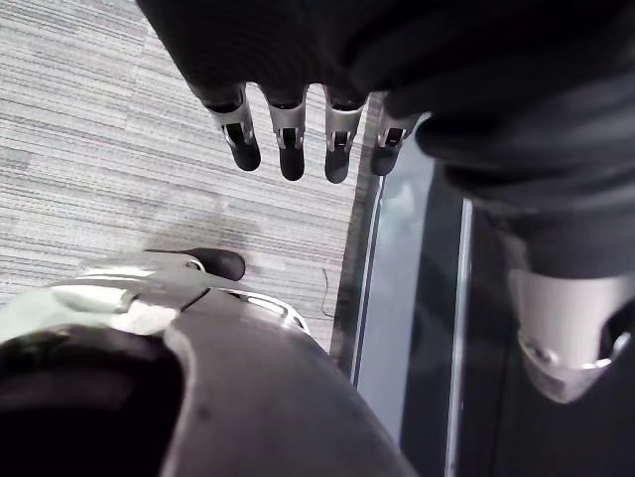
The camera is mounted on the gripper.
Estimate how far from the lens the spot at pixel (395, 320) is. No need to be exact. approximately 53 cm
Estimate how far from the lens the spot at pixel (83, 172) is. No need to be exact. approximately 50 cm
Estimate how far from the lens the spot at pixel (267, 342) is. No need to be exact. approximately 11 cm
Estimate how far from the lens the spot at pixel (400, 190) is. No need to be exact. approximately 55 cm
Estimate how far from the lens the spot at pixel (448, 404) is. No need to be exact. approximately 55 cm
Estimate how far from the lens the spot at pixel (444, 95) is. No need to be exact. approximately 6 cm
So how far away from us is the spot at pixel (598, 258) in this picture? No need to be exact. approximately 7 cm
